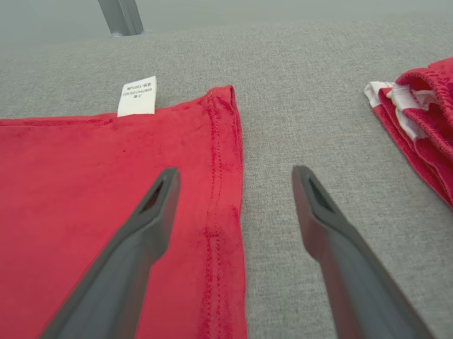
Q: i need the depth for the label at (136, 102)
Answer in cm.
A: It's 20 cm away.
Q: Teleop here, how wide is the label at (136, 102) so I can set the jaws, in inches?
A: 1 in, roughly.
